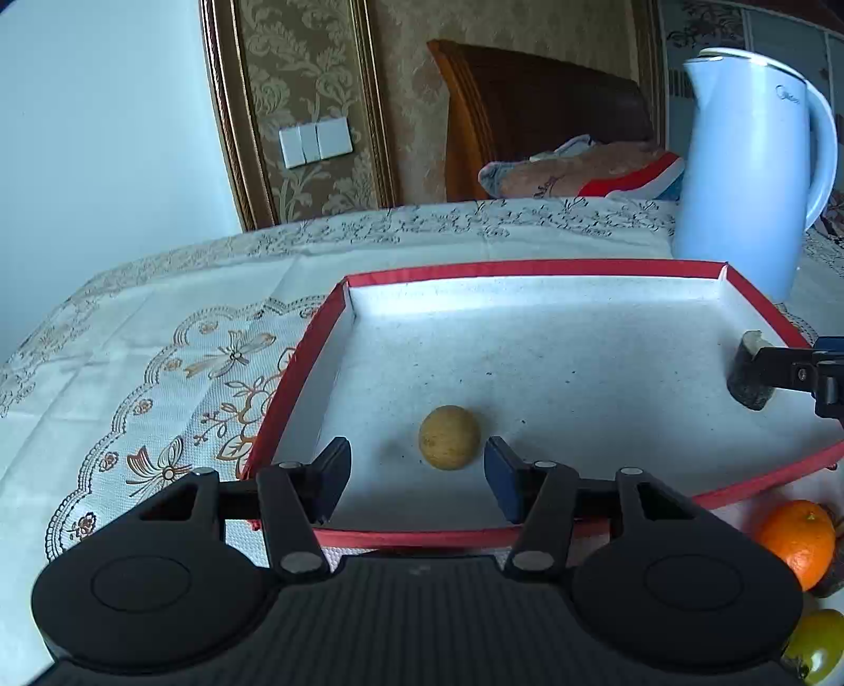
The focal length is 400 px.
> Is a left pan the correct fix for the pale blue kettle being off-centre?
No.
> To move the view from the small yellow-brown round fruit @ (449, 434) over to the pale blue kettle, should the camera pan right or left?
Right.
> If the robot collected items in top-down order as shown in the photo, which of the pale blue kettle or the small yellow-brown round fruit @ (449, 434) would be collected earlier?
The pale blue kettle.
